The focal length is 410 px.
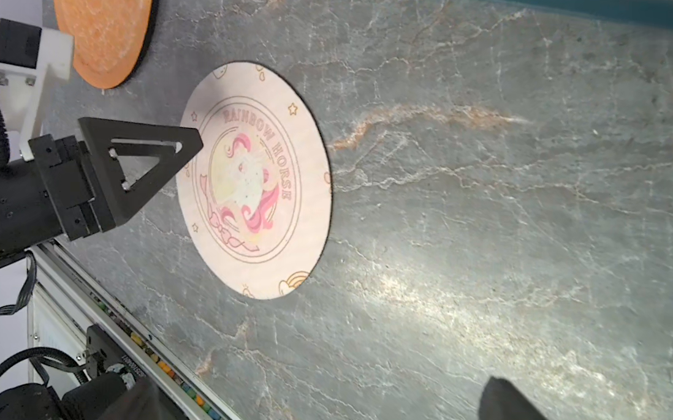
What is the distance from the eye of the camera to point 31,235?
0.827 ft

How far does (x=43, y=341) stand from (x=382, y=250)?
63.5 centimetres

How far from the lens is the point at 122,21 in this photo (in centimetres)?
38.0

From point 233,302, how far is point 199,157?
12.2 cm

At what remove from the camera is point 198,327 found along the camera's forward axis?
40.0 cm

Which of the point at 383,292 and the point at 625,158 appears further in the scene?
the point at 383,292

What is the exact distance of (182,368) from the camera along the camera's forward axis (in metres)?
0.43

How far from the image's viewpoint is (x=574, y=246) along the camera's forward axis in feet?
0.68

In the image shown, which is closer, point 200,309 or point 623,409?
point 623,409

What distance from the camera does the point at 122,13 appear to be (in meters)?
0.38

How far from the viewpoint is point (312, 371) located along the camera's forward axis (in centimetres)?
32.1

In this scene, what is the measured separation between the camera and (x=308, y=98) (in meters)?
0.28

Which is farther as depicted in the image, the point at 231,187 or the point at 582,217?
the point at 231,187

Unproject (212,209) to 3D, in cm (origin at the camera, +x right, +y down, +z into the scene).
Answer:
(-10.9, -0.2, 35.6)

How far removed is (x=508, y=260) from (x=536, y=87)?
0.274 feet

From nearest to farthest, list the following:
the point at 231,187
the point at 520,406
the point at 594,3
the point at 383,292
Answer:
the point at 520,406 < the point at 594,3 < the point at 383,292 < the point at 231,187

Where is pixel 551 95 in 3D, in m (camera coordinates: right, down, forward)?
(0.102, -0.052, 0.198)

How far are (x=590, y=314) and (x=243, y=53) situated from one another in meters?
0.27

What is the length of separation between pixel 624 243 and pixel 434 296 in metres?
0.10

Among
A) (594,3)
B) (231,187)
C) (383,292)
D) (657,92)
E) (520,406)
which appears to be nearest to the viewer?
(520,406)

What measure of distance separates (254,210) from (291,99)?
0.09 meters

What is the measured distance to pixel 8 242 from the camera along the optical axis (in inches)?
9.66

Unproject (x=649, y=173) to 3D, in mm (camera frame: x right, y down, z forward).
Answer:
(135, -16, 185)
